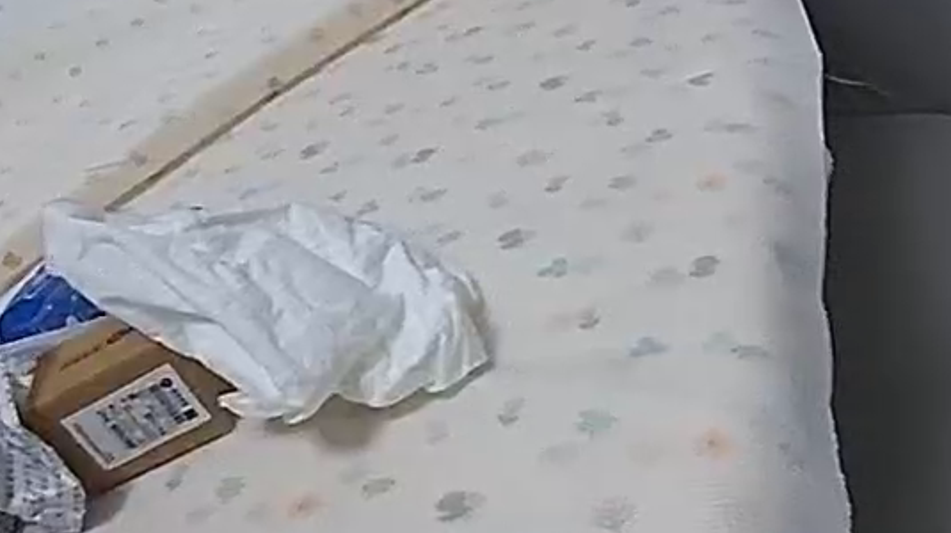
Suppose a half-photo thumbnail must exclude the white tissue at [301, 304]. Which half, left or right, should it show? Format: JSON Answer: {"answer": "right"}
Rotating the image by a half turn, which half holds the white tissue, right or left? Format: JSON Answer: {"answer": "right"}
